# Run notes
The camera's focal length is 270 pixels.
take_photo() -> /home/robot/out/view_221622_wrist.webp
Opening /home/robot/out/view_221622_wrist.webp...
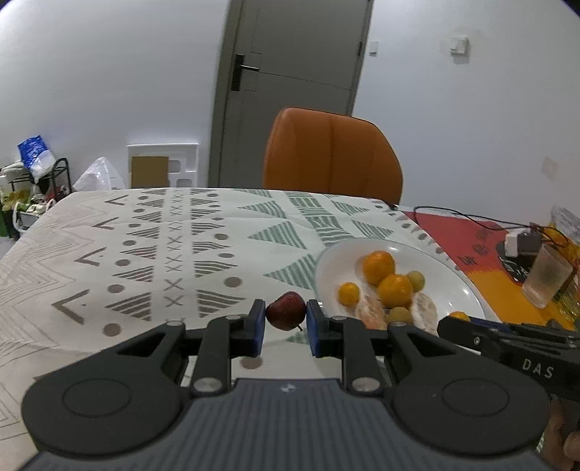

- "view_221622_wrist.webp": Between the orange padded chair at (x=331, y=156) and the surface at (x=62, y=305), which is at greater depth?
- The orange padded chair at (x=331, y=156)
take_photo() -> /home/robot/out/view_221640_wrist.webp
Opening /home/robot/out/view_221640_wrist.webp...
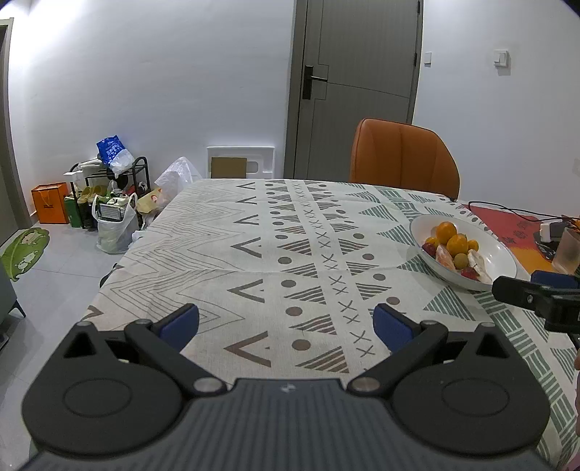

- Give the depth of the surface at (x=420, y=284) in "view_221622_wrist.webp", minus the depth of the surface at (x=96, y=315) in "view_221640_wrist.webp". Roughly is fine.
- 5 cm
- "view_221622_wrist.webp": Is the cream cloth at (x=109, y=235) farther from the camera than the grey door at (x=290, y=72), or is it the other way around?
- The grey door
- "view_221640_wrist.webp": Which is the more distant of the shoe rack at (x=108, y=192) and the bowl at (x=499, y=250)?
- The shoe rack
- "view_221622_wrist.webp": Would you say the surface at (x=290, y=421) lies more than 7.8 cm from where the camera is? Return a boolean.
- False
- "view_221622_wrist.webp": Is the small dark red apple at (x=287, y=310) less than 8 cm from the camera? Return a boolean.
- False
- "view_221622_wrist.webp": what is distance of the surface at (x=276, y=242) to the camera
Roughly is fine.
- 36 cm
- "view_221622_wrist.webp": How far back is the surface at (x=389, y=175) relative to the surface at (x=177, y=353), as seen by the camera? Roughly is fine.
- 72 cm
